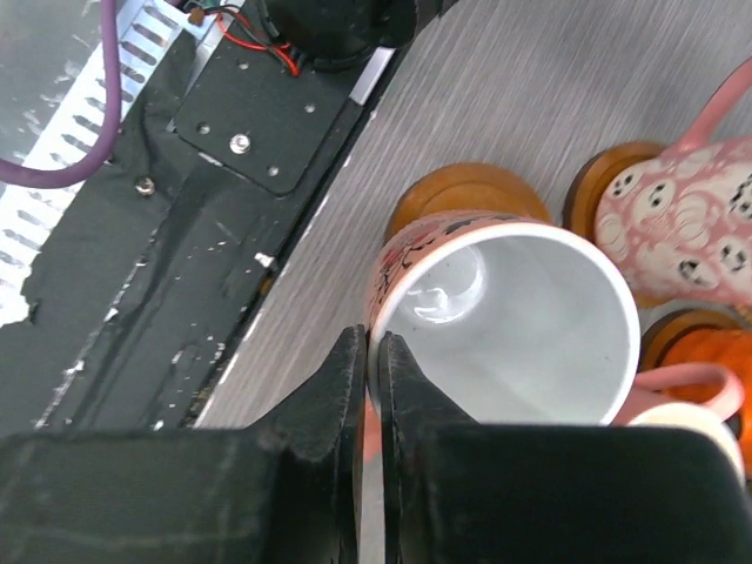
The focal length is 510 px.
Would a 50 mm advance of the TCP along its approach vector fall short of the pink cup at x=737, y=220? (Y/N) Y
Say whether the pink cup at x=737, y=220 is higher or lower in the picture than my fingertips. higher
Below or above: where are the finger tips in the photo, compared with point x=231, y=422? above
